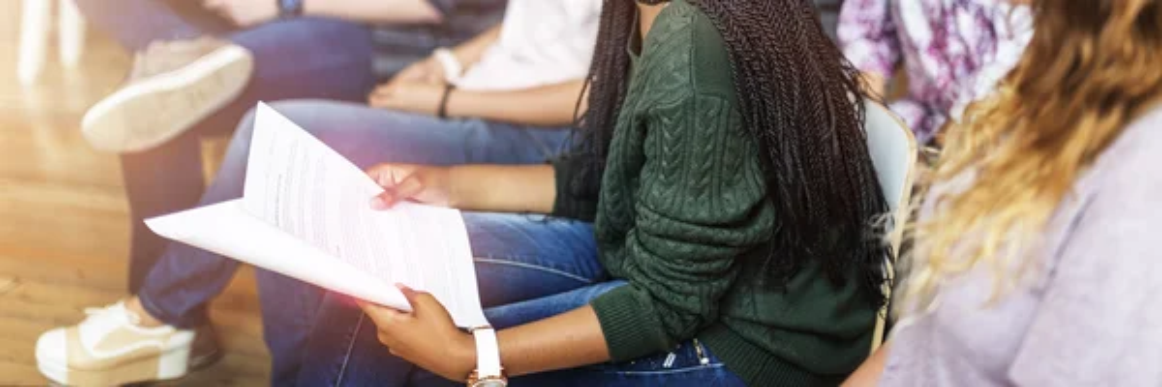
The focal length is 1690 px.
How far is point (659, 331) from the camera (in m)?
1.422
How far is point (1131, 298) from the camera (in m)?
1.148
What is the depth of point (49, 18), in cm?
240.4
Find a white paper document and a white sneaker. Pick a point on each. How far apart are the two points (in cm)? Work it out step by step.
White paper document: pixel (332, 227), depth ≈ 142.7 cm
White sneaker: pixel (169, 93), depth ≈ 219.2 cm
Difference in the image plane ≈ 36.1 cm
Depth difference = 219.2 − 142.7 = 76.5 cm
Straight-line distance = √(difference in the image plane² + depth difference²) = √(36.1² + 76.5²) = 84.6 cm
